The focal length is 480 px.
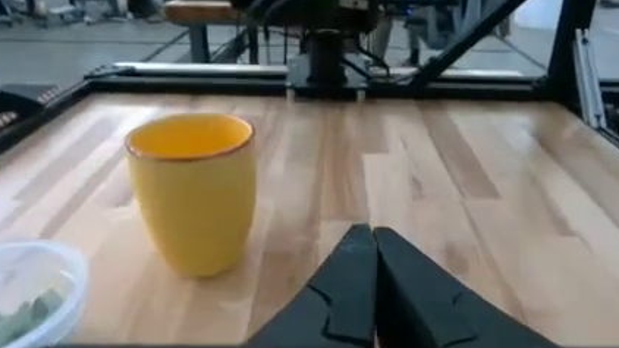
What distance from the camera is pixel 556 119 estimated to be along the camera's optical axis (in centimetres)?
64.3

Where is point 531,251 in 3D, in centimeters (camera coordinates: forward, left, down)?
(37.7, -18.1, 6.3)

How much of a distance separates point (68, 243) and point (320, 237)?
0.206 meters

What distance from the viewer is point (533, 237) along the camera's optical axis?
394mm

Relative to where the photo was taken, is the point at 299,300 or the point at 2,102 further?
the point at 2,102

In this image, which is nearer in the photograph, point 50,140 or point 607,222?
point 607,222

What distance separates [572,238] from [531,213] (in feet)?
0.148

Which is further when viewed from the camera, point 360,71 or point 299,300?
point 360,71

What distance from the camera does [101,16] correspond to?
4586mm

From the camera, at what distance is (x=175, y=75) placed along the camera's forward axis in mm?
793

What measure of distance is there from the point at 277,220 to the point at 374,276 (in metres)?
0.343

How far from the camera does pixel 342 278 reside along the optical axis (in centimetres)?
7.8

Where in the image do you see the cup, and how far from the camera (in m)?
(194, 188), 0.306 m

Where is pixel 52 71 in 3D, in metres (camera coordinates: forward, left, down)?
(3.296, 1.745, -0.700)

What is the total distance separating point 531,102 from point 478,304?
0.730 m

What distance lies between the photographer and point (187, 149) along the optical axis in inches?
14.20

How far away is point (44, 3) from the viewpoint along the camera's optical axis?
4.398 metres

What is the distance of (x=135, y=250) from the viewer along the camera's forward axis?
384mm
